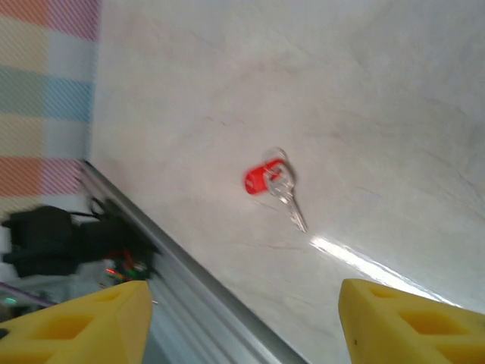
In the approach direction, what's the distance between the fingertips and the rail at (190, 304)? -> 16.5 centimetres
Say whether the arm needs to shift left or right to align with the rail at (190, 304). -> Left
